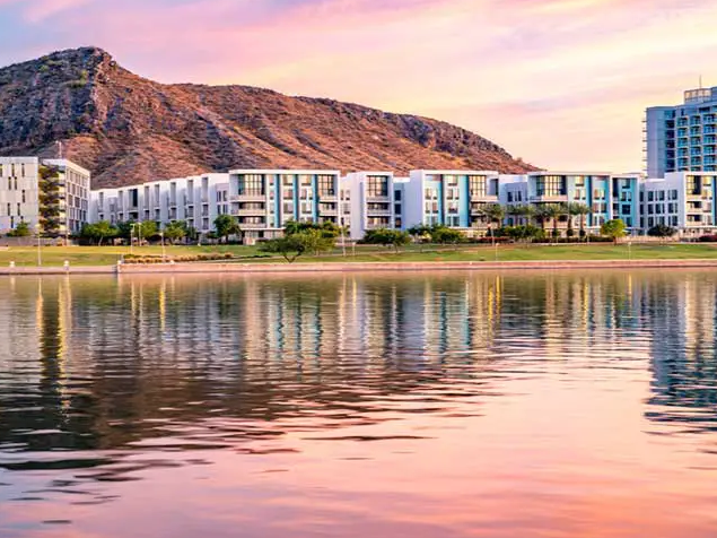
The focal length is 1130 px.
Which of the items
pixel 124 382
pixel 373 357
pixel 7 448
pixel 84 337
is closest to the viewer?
pixel 7 448

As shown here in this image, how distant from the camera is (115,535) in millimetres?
16883

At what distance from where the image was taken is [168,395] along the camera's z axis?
31.8 m

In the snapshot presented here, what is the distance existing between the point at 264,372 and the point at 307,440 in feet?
43.5

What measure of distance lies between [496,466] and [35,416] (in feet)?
41.0

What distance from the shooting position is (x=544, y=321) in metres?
58.7

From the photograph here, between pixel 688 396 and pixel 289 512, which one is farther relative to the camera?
pixel 688 396

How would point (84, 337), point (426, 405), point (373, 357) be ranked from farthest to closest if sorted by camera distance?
point (84, 337) → point (373, 357) → point (426, 405)

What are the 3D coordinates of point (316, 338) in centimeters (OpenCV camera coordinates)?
(-186, 310, 5028)

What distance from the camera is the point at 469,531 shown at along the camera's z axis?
55.3 feet

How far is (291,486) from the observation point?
1984 centimetres

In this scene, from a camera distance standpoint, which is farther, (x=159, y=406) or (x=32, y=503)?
(x=159, y=406)

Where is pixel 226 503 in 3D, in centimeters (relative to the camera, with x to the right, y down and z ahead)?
(-219, 388, 1871)

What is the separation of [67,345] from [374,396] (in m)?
21.1

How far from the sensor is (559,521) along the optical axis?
56.9 ft

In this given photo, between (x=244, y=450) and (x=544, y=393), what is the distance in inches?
431

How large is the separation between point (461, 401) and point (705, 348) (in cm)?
1782

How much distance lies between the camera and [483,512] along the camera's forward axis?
59.0 ft

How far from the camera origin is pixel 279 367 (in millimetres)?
38669

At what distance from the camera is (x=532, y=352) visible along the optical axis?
43.2 metres

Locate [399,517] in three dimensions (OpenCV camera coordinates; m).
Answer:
(0.64, 3.89, 17.72)

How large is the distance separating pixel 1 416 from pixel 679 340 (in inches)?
1168

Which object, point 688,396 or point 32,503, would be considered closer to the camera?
point 32,503
